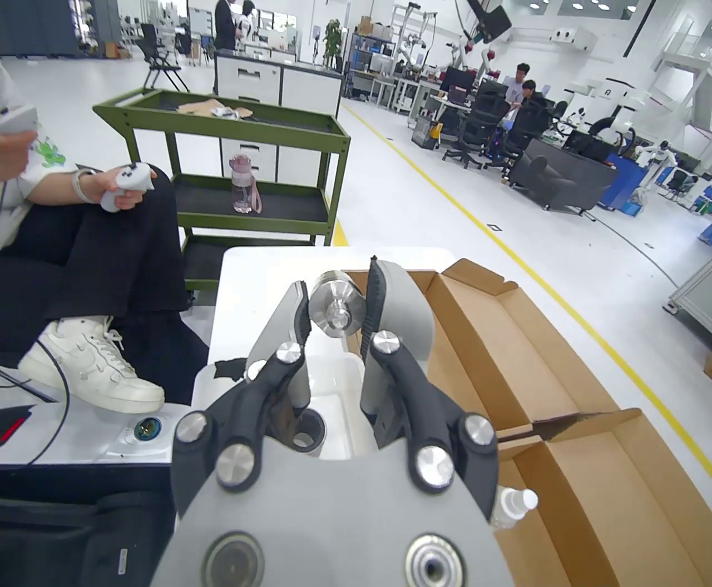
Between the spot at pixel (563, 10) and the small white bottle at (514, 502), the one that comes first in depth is the small white bottle at (514, 502).
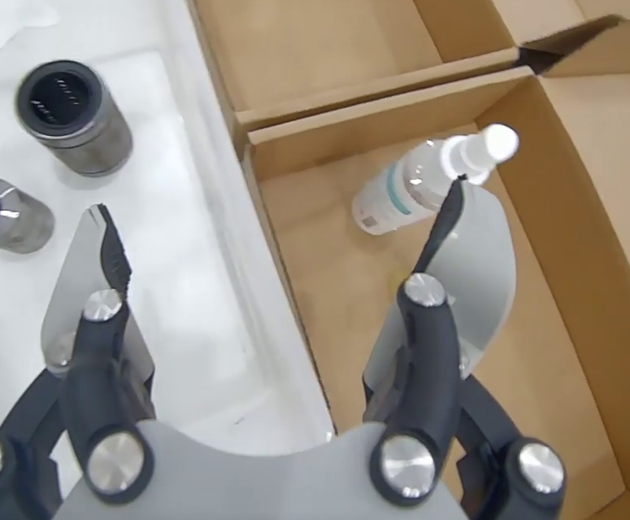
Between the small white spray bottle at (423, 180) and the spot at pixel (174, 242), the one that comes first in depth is the small white spray bottle at (423, 180).
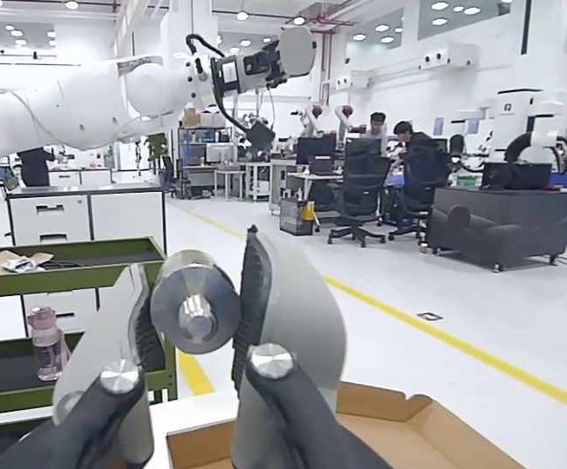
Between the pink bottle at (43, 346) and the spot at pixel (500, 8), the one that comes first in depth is the pink bottle at (43, 346).
